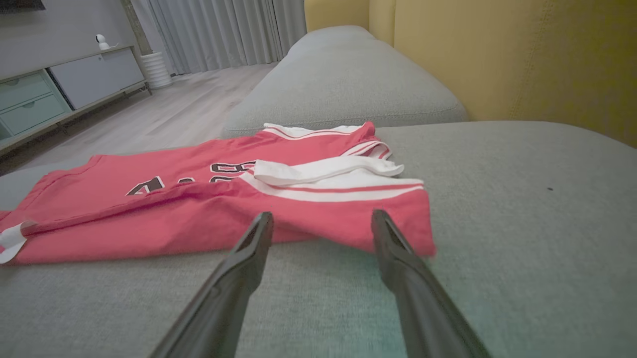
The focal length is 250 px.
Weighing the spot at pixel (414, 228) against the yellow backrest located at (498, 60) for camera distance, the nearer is the spot at pixel (414, 228).
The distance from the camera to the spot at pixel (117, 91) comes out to 2.181 m.
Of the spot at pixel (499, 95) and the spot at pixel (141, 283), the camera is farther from the spot at pixel (499, 95).
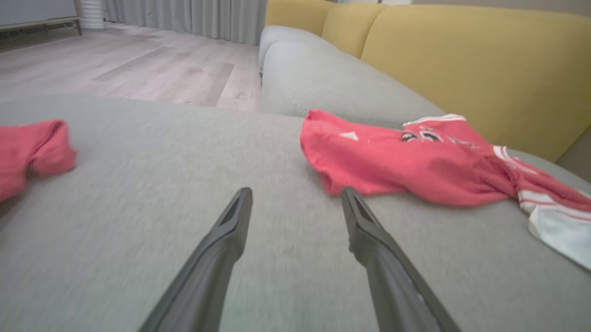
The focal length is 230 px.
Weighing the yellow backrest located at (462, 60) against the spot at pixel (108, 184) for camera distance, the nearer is the spot at pixel (108, 184).
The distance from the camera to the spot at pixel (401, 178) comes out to 0.204 m.
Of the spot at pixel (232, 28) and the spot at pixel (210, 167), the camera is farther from the spot at pixel (232, 28).
